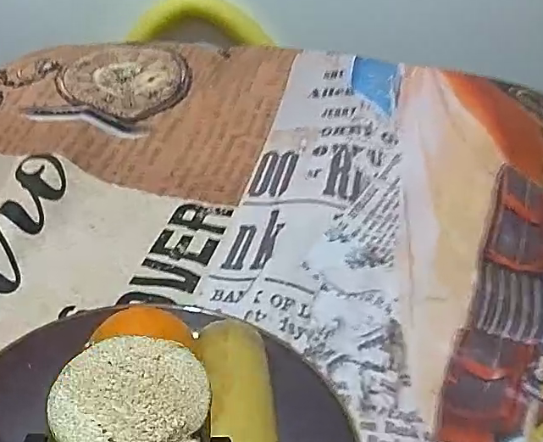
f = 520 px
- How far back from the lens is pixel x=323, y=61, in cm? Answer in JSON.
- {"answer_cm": 53.2}
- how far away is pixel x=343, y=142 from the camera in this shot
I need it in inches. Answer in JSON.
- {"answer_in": 16.4}
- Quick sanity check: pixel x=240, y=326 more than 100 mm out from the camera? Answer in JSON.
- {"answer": true}
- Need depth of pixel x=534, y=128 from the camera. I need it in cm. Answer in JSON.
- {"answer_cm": 44.7}
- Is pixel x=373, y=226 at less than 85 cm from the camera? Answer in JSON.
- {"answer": true}
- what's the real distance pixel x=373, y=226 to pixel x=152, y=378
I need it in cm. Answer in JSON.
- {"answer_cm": 26.9}
